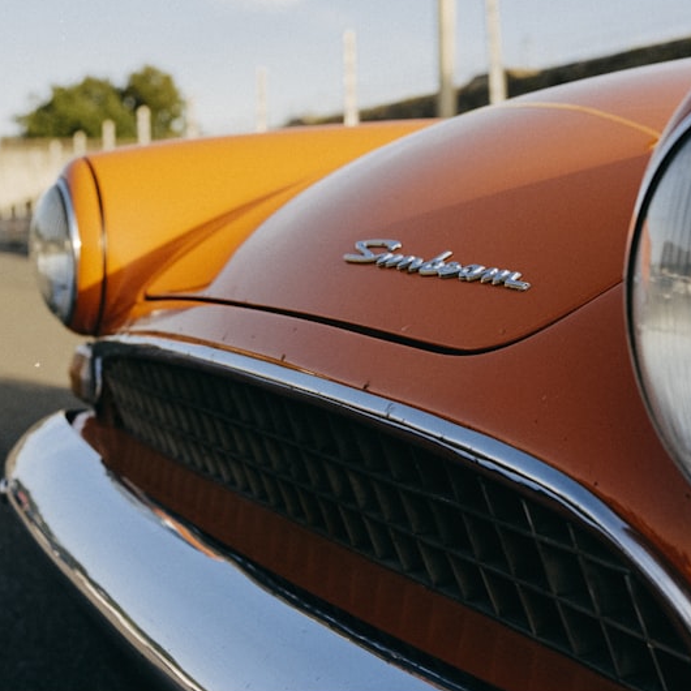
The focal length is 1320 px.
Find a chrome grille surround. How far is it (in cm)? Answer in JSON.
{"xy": [420, 507], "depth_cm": 93.0}
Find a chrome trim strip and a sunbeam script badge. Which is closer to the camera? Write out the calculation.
Chrome trim strip: at (490, 460), depth ≈ 82.2 cm
Sunbeam script badge: at (432, 265), depth ≈ 98.4 cm
Comparison: 82.2 < 98.4
Closer to the camera: chrome trim strip
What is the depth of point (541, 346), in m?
0.851
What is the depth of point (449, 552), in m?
0.893
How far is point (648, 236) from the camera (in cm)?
70.6
